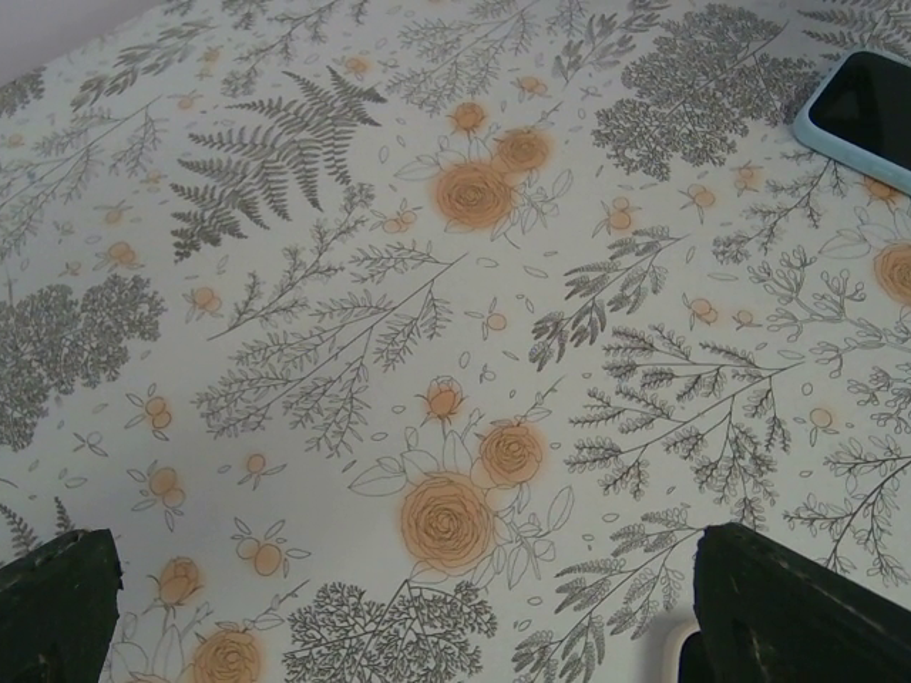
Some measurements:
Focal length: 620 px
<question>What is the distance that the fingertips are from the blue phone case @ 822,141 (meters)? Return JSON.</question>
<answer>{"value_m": 0.354}</answer>
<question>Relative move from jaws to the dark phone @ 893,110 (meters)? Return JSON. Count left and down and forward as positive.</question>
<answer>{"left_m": -0.263, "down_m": -0.045, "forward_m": 0.279}</answer>
